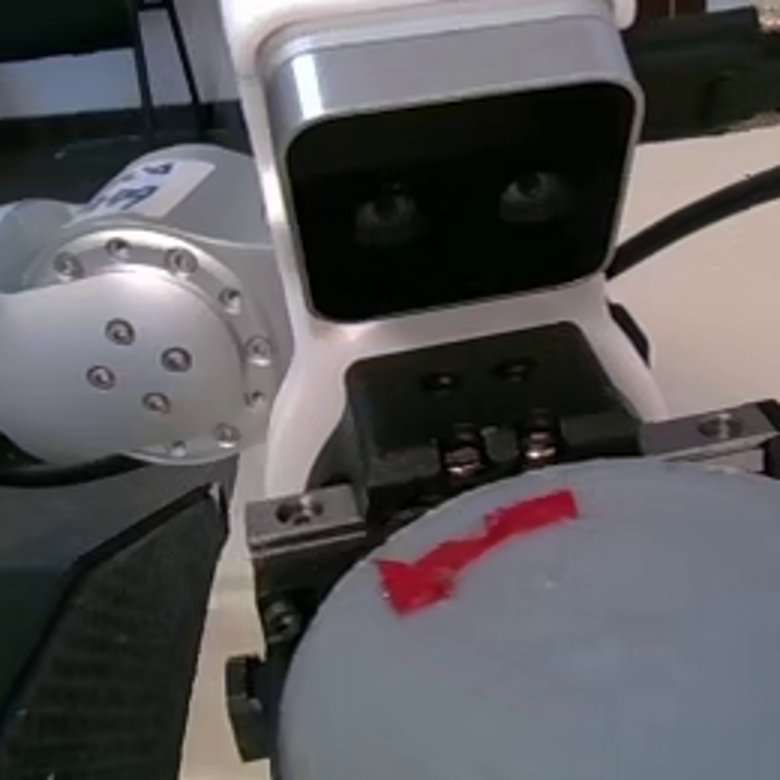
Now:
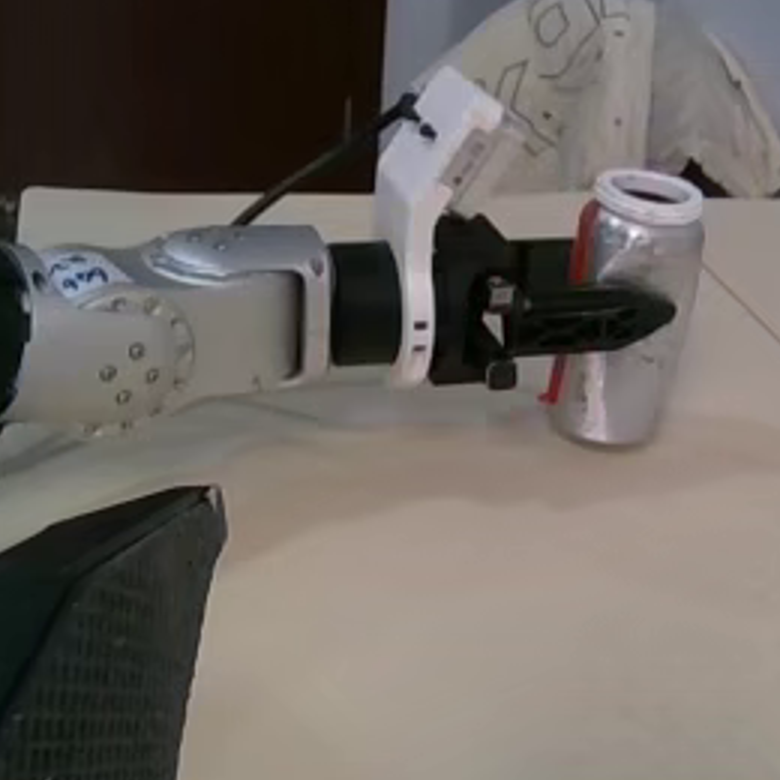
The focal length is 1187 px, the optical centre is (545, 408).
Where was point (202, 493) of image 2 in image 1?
on the gripper
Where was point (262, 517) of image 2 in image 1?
hidden
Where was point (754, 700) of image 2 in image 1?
out of view
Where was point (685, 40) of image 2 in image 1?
out of view
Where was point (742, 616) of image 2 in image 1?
out of view
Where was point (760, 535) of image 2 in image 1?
out of view
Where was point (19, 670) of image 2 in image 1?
on the gripper
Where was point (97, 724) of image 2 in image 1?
on the gripper
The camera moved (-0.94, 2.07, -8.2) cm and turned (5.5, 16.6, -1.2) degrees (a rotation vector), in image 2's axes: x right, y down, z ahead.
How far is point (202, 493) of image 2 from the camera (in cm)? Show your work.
Match in image 1: it moves with the camera, so can't triangulate
Estimated depth: about 9.5 cm
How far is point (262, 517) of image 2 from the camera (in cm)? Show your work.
Match in image 1: hidden, so can't triangulate
Estimated depth: about 43.8 cm
